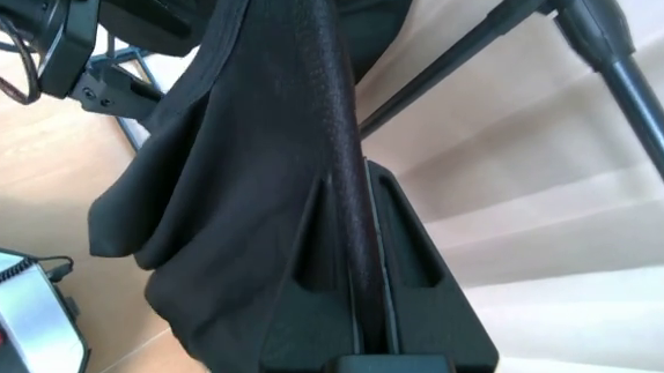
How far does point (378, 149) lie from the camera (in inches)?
34.11

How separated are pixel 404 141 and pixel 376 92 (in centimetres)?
11.9

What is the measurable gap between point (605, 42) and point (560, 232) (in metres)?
0.450

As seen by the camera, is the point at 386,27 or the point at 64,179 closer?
the point at 386,27

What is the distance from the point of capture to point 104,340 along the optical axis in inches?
39.47

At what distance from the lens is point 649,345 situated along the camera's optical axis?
0.608 metres

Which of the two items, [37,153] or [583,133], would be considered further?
[37,153]

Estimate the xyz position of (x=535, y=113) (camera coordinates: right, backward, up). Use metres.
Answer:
(0.321, -0.593, 0.115)

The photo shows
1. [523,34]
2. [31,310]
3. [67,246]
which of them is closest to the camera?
[523,34]

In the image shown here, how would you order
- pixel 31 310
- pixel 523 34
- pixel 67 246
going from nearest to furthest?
pixel 523 34
pixel 31 310
pixel 67 246

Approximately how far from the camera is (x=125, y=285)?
106.2cm

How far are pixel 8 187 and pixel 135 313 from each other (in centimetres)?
48.8

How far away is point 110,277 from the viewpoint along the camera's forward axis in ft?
3.445

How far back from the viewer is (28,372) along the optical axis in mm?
749

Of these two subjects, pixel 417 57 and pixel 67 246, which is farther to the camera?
pixel 67 246

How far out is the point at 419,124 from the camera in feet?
2.481

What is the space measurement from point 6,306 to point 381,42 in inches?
36.63

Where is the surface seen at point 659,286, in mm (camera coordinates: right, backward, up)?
(491, -558, -151)

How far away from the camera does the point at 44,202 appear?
102.3 cm

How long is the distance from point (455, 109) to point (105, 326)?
1.056 meters

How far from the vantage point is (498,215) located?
717mm

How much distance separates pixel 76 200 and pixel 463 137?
1059 mm

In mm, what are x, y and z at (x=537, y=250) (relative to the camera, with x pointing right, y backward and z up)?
(376, -685, -117)
